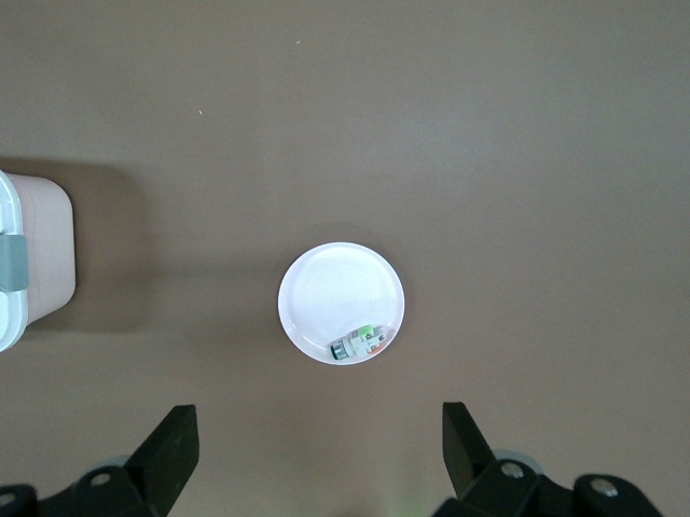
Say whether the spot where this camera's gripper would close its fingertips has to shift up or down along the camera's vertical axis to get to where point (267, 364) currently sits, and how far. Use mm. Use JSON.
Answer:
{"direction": "down", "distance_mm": 102}

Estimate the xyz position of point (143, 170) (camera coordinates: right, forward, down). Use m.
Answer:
(-0.296, 0.603, -0.130)

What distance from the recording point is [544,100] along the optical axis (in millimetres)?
575

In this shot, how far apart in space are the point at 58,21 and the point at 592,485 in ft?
2.51

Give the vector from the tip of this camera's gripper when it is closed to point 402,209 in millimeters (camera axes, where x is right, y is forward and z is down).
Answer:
(91, 440, -133)

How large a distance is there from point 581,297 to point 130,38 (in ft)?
2.45

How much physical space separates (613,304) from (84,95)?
2.720 feet

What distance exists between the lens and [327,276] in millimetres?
617

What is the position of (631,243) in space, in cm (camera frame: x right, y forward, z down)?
(41.4, 60.3, -2.4)

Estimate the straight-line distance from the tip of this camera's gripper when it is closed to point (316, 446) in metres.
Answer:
0.56

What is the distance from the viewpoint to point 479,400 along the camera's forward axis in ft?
2.12

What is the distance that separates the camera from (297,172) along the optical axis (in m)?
0.60

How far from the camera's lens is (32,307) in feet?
1.69

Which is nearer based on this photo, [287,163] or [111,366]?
[287,163]

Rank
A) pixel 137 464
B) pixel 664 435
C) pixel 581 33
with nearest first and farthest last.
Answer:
pixel 137 464 < pixel 581 33 < pixel 664 435

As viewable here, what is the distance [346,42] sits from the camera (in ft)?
1.87

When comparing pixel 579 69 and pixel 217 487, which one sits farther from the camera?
pixel 217 487

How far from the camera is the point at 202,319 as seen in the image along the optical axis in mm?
636

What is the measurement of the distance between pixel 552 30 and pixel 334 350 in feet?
1.76

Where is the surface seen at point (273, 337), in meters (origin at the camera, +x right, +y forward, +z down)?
(-0.113, 0.638, 0.118)

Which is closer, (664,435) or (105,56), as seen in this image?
(105,56)

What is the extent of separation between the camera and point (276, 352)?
2.103ft

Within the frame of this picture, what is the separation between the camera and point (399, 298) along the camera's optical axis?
614mm

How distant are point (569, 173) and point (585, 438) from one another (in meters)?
0.41

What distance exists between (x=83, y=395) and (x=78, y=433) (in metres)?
0.07

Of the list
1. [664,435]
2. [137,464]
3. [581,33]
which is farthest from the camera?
[664,435]

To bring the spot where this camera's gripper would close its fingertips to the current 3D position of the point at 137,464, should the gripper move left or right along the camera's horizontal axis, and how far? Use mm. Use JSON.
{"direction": "left", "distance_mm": 47}
